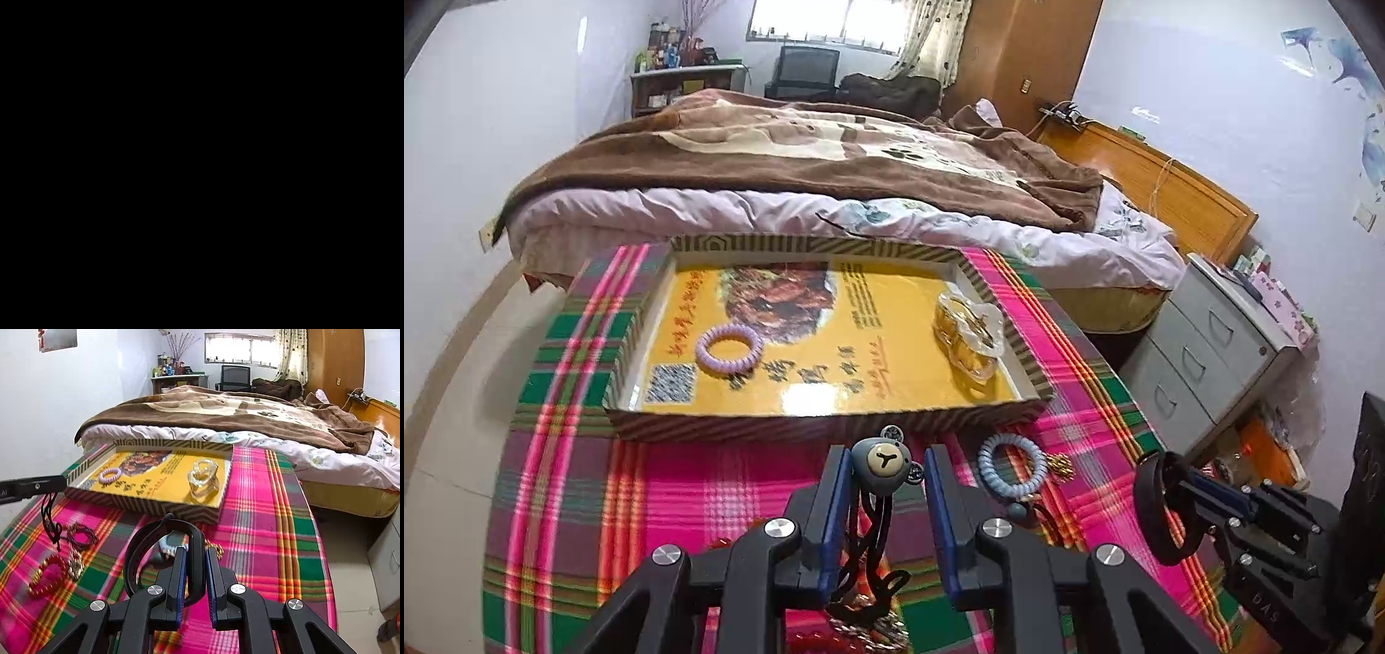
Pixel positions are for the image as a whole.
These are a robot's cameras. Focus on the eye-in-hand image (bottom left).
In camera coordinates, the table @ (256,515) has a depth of 28.2 centimetres.
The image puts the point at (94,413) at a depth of 153.8 centimetres.
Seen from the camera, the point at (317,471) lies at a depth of 62.8 centimetres.
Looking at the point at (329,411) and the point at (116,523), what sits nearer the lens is the point at (116,523).
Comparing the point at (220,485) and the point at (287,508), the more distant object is the point at (220,485).
